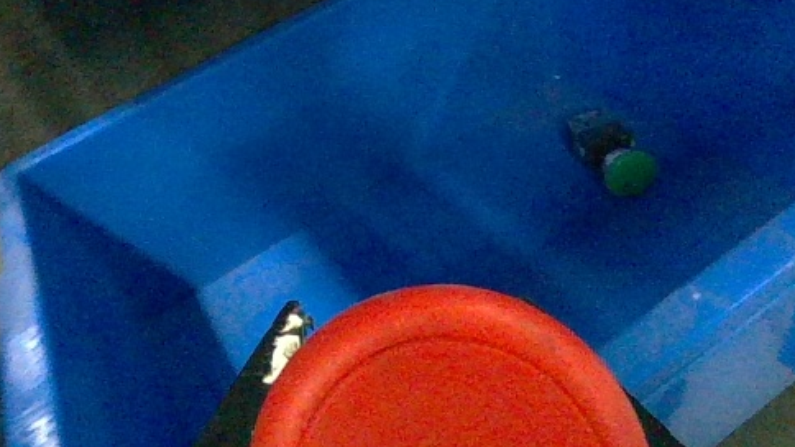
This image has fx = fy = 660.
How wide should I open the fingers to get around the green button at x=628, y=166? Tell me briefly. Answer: Around 3.8 centimetres across.
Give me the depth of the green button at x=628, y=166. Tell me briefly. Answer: The camera is 46.9 centimetres from the green button at x=628, y=166.
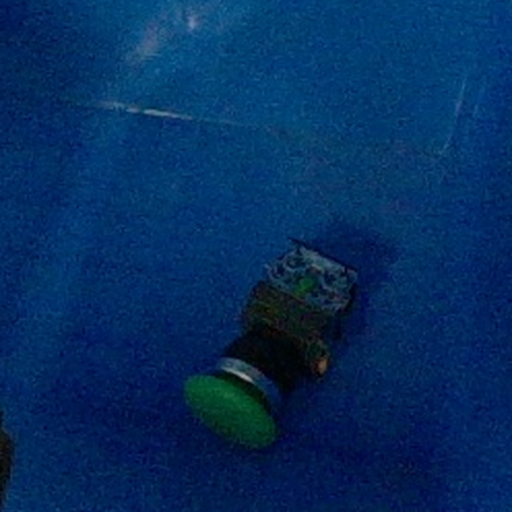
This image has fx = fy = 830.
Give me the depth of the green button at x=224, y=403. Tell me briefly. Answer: The camera is 29.3 centimetres from the green button at x=224, y=403.
